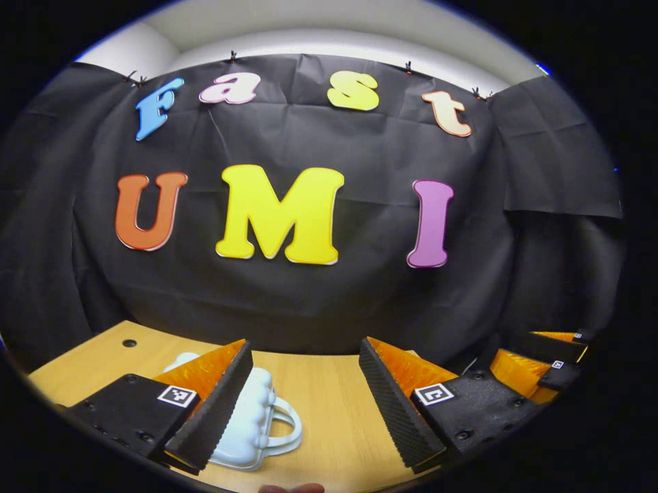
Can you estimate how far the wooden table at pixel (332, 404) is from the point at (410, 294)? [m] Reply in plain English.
The vector from the point at (410, 294) to the wooden table at pixel (332, 404) has a length of 0.413 metres.

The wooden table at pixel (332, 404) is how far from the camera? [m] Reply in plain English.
Looking through the camera, the wooden table at pixel (332, 404) is about 0.381 metres away.

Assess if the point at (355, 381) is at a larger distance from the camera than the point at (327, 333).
no

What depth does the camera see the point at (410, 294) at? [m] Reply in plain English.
The range from the camera to the point at (410, 294) is 0.613 metres.

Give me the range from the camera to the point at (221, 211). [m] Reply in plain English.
The point at (221, 211) is at a depth of 0.535 metres.

